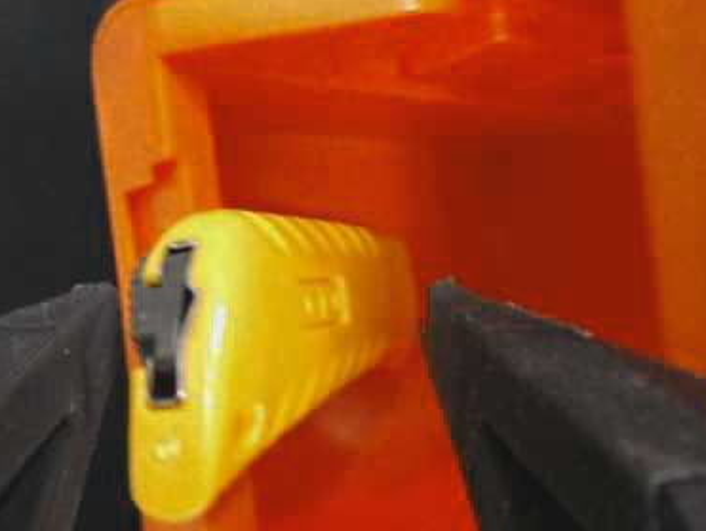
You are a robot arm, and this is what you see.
Looking at this photo, what's the depth of the cutter at pixel [250, 353], in cm? 16.2
Is pixel [611, 364] in front of the bin at pixel [305, 8], as seen from the camera? Yes.
Checking: how far is pixel [568, 113] from pixel [320, 252], in cm? 10.8
